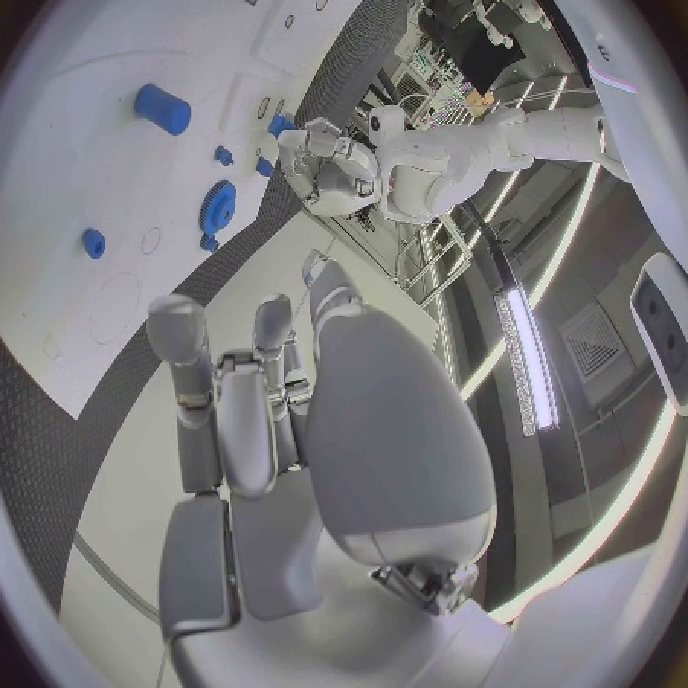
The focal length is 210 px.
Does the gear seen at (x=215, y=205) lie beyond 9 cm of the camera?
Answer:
Yes.
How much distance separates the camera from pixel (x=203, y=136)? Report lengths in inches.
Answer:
5.0 in.
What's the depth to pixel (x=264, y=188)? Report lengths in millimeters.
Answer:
332 mm.
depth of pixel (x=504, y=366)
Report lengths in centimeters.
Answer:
203.0 cm.
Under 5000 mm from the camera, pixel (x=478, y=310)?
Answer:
Yes.
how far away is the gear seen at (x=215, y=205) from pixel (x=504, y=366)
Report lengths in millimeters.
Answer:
2778 mm.
